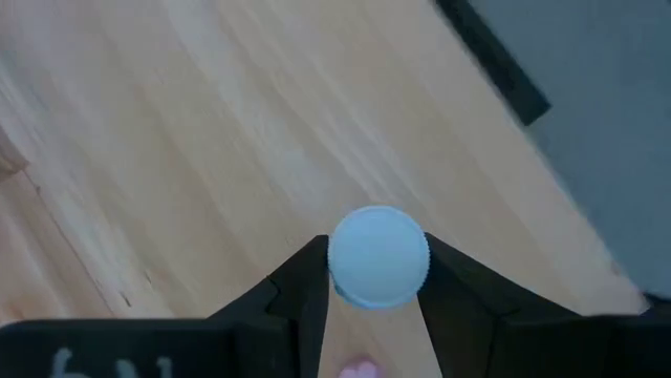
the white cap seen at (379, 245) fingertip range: 1.0in
